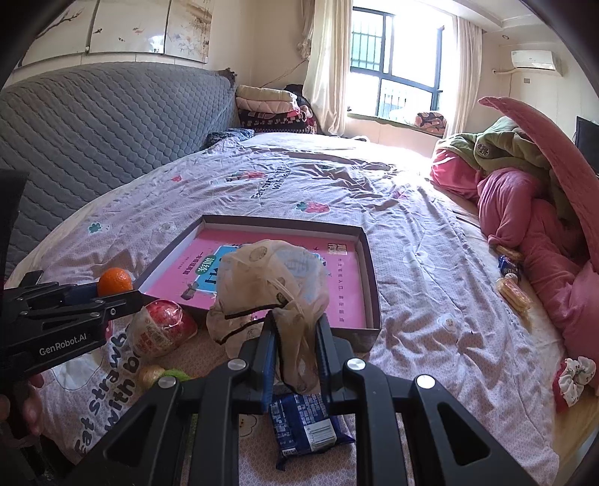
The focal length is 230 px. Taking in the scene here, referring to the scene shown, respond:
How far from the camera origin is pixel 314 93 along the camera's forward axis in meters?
2.057

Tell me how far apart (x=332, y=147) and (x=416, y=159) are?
498 millimetres

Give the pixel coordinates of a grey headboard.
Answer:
(94, 131)

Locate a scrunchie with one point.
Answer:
(573, 378)

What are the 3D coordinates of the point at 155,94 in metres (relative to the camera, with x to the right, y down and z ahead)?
(-0.675, -0.799, 0.720)

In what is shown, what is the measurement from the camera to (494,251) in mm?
433

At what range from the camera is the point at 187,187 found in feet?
1.909

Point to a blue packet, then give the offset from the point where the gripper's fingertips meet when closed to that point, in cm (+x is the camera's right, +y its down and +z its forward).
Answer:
[305,426], offset (0.5, 9.4, 1.8)

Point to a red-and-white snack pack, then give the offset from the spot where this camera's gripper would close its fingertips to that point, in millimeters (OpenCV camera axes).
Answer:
[161, 329], offset (-131, 29, 57)

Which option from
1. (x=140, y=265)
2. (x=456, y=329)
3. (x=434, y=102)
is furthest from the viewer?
(x=434, y=102)

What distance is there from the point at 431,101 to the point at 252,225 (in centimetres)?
378.3

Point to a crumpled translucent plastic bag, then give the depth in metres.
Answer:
(262,288), 0.108 metres

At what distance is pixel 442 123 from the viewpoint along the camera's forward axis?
2094mm

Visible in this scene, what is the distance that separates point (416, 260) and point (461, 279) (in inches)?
3.64

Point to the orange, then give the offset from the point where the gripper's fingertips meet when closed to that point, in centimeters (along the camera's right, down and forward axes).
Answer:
[114,280], offset (-15.3, -2.0, 1.8)

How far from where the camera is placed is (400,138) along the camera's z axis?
2388 millimetres

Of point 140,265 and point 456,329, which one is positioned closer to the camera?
point 456,329

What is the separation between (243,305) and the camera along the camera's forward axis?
0.355 ft

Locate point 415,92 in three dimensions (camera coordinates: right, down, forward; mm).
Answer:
(1782, -2565, 2417)

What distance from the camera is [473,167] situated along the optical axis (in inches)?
25.64

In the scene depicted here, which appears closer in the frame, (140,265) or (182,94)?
(140,265)

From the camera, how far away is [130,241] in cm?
36.1

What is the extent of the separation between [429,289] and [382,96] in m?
3.565
